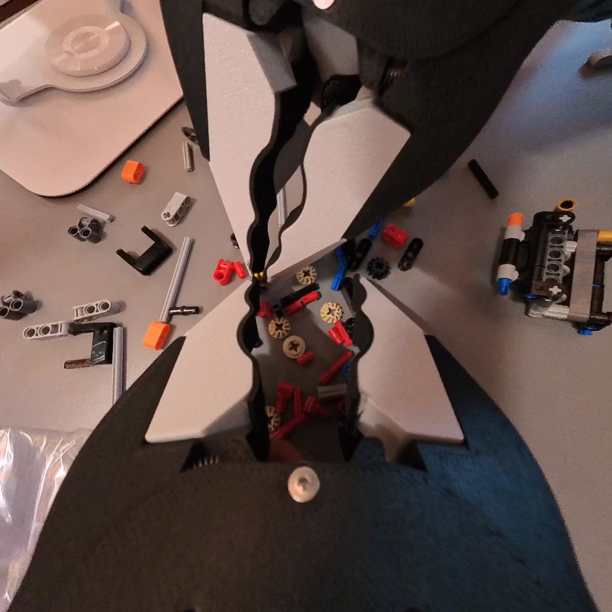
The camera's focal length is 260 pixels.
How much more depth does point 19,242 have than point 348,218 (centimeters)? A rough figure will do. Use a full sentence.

The distance from the camera to point 19,242 exceeds that to point 348,218 by 7 centimeters.

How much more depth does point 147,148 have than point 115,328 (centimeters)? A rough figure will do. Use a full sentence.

The distance from the camera to point 147,148 exceeds that to point 115,328 by 4 centimeters.

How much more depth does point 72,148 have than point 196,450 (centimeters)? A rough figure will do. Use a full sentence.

The distance from the camera to point 72,148 exceeds that to point 196,450 by 12 centimeters.

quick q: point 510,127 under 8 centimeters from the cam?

no

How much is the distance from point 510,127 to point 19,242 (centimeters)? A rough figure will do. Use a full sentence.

The vector from point 510,127 to point 19,242 has a length of 35 centimeters.

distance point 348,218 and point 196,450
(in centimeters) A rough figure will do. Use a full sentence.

Point 196,450 lies at a distance from point 348,218 of about 8 centimeters.

